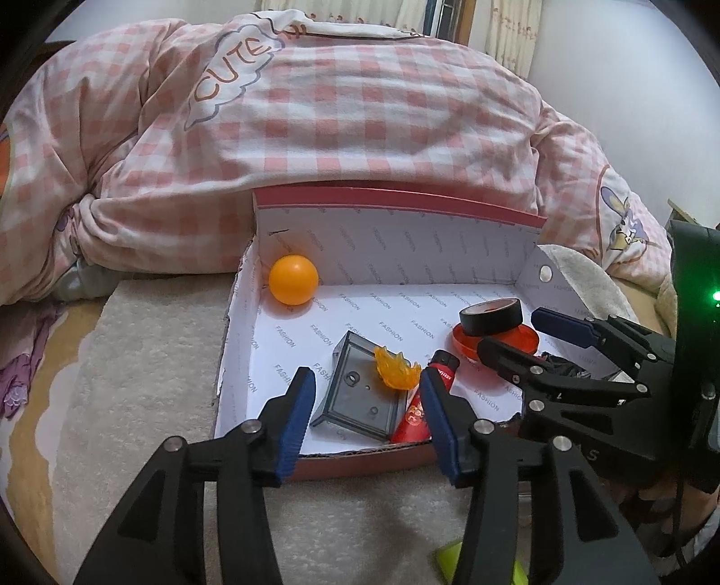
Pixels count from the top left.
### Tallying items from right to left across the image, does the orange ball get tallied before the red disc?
no

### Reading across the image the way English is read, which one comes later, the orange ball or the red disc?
the red disc

